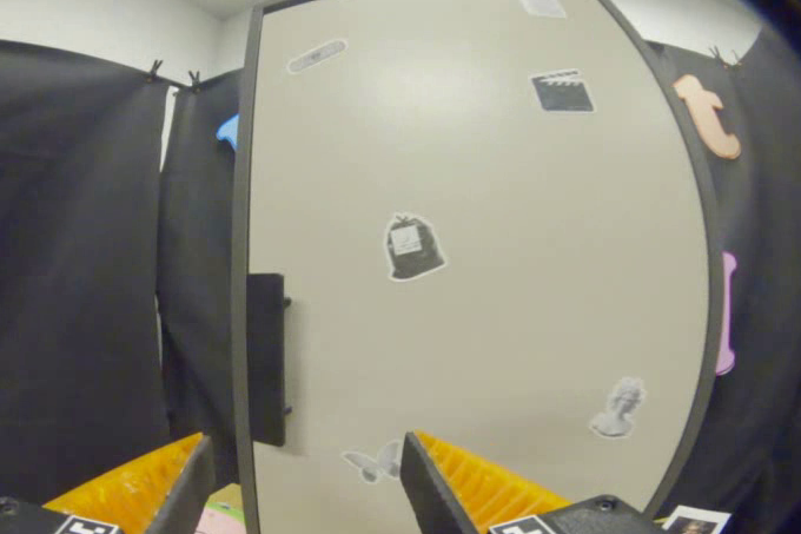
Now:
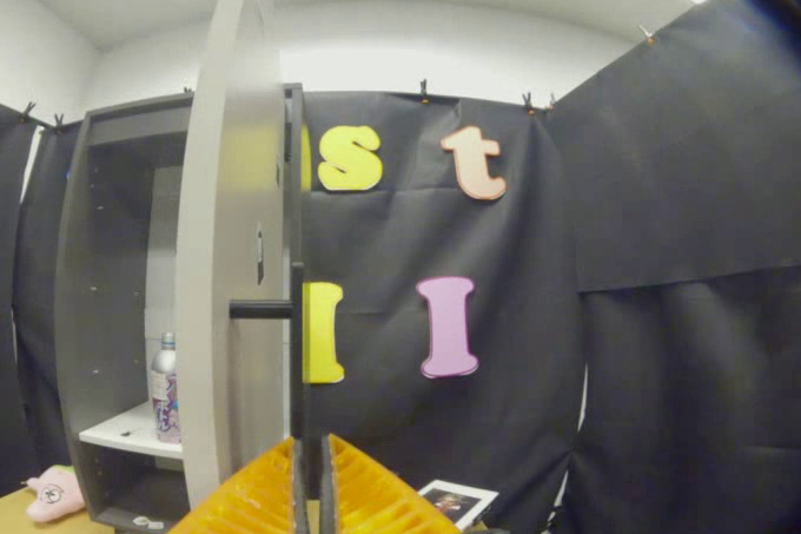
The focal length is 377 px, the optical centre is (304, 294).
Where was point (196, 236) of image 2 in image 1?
moved
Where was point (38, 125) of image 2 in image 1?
[169, 85]
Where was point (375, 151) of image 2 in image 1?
hidden
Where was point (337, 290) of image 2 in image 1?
hidden
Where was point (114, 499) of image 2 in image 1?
out of view
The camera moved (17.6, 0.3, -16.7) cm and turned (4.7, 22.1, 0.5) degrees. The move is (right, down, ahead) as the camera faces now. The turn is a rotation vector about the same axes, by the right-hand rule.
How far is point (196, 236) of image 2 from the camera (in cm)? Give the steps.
In image 1: it moved, so can't triangulate
Estimated depth ~ 12.9 cm
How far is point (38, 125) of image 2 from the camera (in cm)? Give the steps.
In image 1: (169, 85)
Lens distortion: too large to triangulate
Estimated depth ~ 101.0 cm
